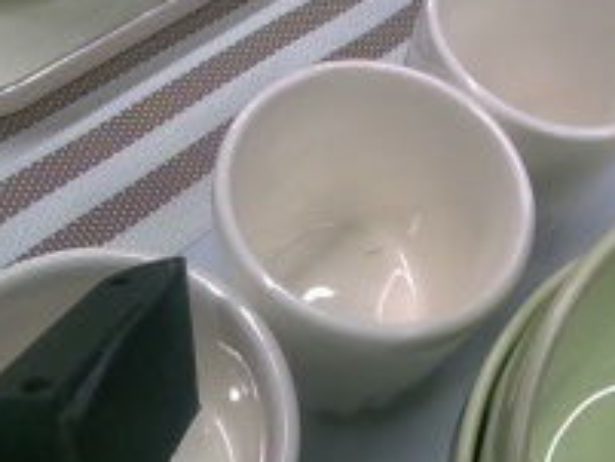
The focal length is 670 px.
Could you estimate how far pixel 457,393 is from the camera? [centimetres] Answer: 18.0 centimetres
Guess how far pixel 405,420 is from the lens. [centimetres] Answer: 17.5 centimetres
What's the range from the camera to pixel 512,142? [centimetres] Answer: 14.4 centimetres
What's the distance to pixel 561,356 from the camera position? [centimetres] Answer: 13.4 centimetres
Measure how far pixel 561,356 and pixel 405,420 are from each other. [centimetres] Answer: 5.5 centimetres
